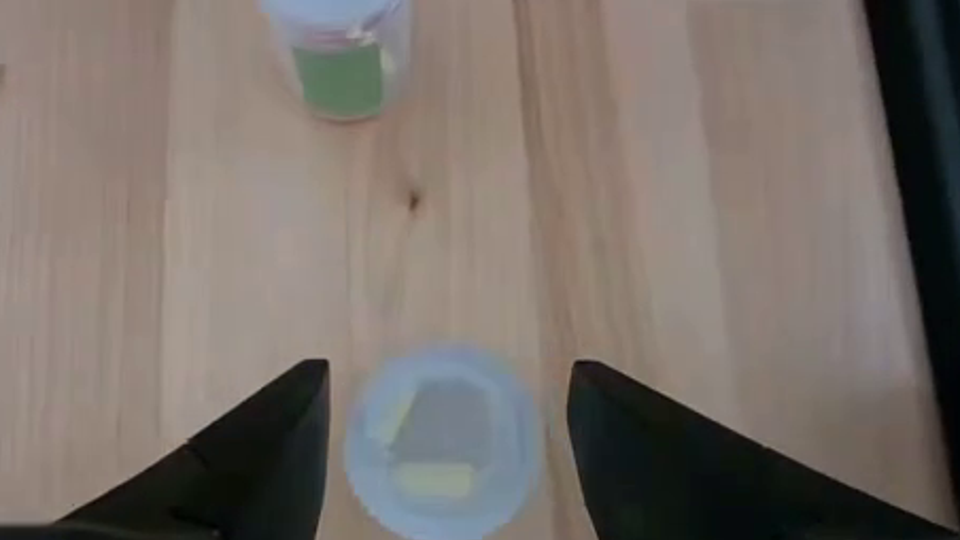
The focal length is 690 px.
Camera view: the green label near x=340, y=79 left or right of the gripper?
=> Left!
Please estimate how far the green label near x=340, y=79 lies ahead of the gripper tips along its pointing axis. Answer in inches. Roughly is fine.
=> 3 in or so.
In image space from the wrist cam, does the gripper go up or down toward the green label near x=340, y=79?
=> Shift up, then it points at the green label near x=340, y=79.
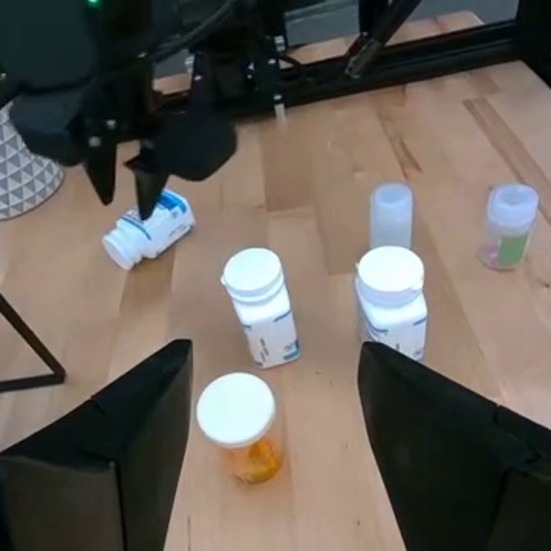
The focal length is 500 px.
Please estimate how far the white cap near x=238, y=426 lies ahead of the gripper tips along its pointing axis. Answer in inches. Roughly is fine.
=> 5 in or so.
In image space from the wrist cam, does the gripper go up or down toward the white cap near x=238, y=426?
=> Shift down, then it points at the white cap near x=238, y=426.
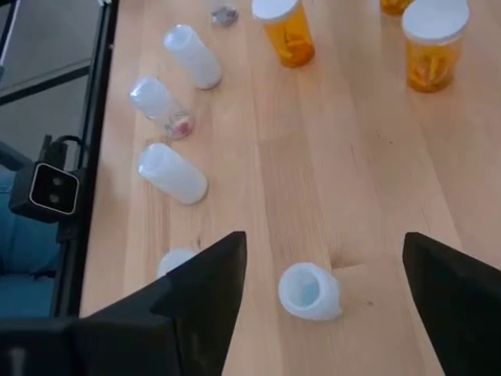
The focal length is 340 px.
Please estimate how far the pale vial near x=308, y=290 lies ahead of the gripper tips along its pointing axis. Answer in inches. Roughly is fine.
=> 3 in or so.
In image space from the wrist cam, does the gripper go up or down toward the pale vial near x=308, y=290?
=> Shift down, then it points at the pale vial near x=308, y=290.
